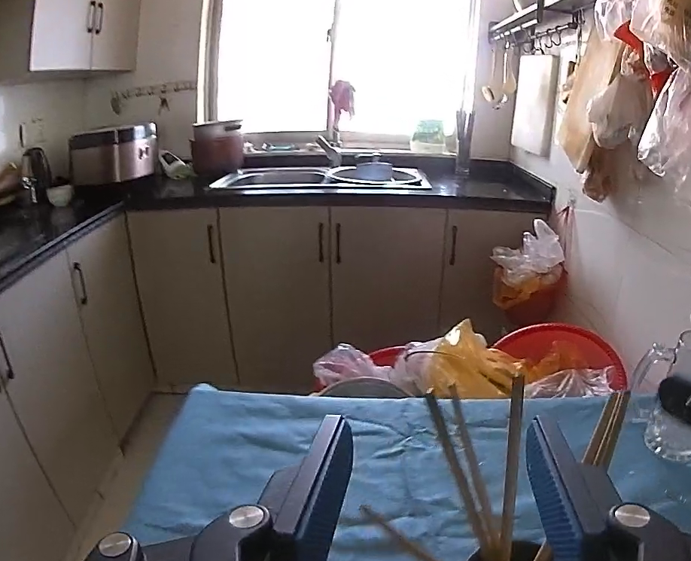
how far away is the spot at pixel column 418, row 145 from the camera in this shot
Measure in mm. 1904 mm
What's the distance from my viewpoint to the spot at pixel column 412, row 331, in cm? 158.0 cm
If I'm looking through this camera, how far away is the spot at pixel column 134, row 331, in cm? 156.9 cm
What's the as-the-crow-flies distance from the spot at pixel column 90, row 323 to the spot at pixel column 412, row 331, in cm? 107.1 cm
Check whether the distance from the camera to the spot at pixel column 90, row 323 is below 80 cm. no
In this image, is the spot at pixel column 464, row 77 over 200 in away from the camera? no
